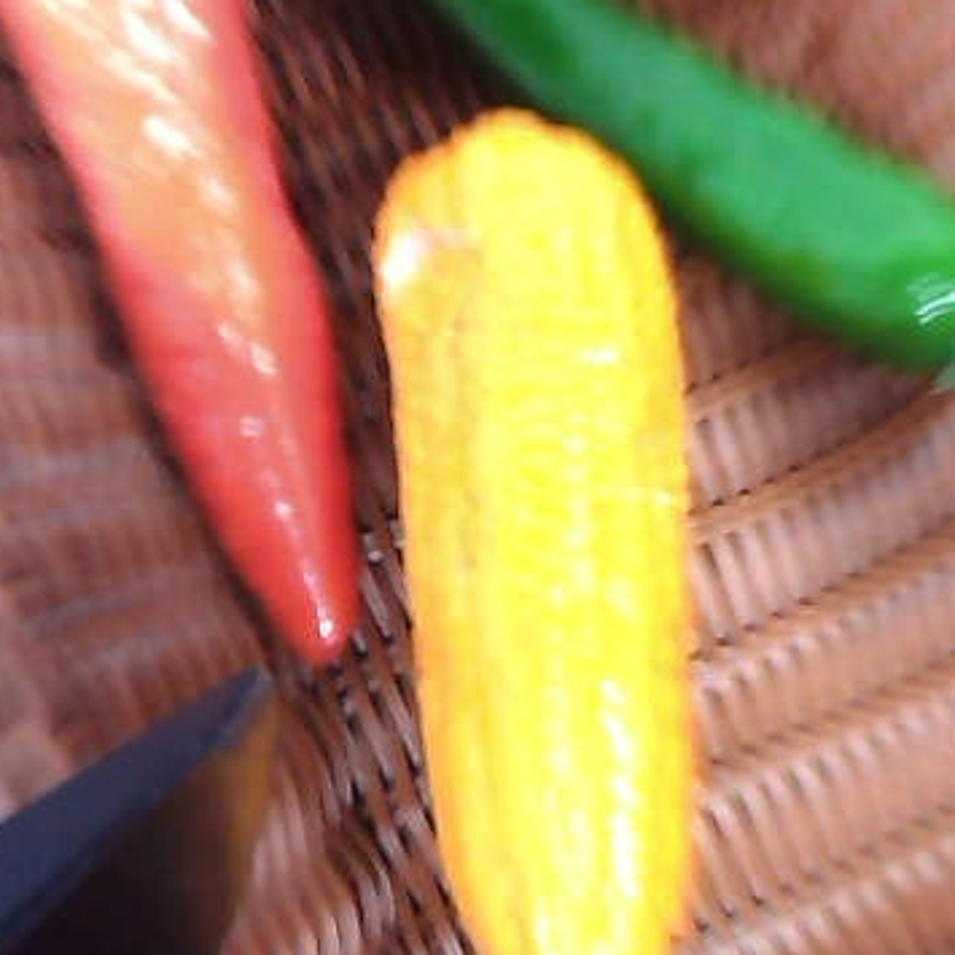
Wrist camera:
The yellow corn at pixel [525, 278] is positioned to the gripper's left.
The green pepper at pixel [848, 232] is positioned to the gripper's right.
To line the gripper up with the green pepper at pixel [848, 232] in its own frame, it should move 4 centimetres to the right and 3 centimetres up.
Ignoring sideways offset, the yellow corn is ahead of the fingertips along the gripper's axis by 7 centimetres.
